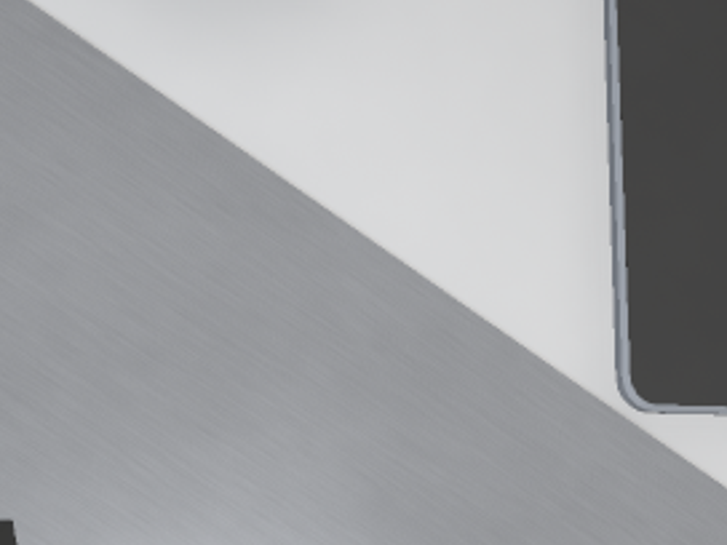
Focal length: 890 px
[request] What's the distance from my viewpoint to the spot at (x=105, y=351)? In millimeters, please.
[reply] 254
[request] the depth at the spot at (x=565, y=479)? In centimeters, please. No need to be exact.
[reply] 26
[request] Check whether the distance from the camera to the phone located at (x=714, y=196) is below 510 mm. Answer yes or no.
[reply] Yes.
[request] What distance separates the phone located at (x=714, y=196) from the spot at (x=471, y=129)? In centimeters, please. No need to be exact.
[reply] 8
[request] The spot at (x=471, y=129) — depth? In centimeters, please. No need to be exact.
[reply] 28
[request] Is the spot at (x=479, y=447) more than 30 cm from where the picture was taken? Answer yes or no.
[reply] No.
